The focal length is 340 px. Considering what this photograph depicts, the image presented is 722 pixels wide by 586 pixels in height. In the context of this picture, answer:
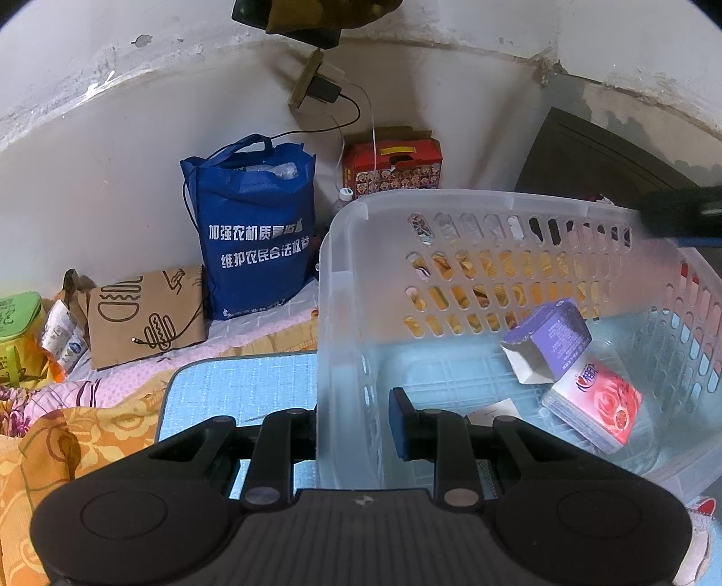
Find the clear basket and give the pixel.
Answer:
(342, 288)

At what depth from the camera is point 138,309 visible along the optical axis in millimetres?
654

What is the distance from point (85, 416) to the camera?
44.0 centimetres

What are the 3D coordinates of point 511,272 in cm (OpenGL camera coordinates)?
(10.5, 3.5, -21.6)

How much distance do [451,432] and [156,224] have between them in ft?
2.543

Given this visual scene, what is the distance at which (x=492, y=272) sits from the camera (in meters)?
0.217

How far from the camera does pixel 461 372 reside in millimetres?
241

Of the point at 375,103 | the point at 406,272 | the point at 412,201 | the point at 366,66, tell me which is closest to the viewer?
the point at 412,201

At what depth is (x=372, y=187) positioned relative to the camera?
0.786m

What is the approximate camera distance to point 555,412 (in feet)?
0.675

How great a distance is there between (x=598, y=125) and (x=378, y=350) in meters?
1.107

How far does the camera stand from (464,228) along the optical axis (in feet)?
0.651

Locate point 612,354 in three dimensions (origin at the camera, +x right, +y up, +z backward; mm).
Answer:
(230, -30, -244)

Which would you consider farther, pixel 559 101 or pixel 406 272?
pixel 559 101

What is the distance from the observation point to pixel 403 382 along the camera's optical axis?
24.2 cm

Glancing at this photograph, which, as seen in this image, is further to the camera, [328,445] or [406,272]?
[406,272]

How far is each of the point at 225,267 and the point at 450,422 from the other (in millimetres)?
636

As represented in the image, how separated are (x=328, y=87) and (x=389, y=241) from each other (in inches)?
23.12
